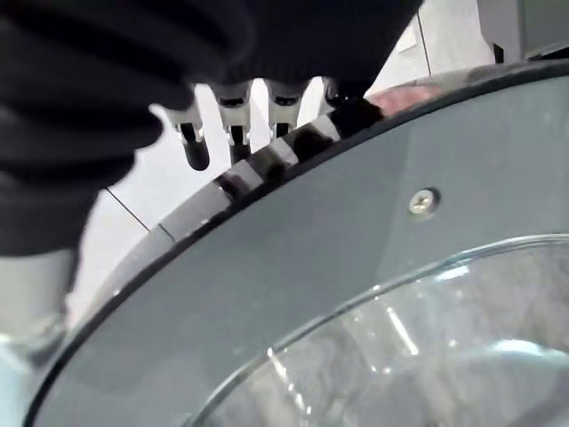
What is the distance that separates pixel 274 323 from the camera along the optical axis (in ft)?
0.307

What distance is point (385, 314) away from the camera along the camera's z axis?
105mm

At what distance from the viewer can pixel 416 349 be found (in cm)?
11.0

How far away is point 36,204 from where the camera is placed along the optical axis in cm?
8.2

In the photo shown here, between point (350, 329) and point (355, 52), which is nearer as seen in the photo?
point (355, 52)

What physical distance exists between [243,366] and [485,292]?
97 mm

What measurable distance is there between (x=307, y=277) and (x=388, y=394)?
2.58 inches

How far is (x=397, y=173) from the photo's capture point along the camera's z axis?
0.247ft

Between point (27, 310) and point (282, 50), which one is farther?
point (27, 310)

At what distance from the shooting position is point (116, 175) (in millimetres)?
83

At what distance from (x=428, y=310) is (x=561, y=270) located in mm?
52

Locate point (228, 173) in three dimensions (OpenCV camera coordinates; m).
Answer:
(-0.014, -0.016, 0.080)

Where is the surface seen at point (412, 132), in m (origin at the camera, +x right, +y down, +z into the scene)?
(0.034, -0.024, 0.070)

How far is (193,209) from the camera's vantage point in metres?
0.076

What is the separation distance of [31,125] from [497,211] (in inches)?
5.08

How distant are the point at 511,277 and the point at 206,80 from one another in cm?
12.7

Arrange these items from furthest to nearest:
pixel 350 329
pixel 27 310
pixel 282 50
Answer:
pixel 27 310, pixel 350 329, pixel 282 50

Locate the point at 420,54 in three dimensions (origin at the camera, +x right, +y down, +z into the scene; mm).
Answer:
(413, -509, 813)

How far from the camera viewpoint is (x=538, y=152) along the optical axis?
0.080m

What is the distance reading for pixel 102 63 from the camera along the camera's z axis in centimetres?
5.4

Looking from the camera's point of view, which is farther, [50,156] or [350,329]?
[350,329]

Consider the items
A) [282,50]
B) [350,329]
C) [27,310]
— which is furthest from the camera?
[27,310]

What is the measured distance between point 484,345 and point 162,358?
4.88 inches
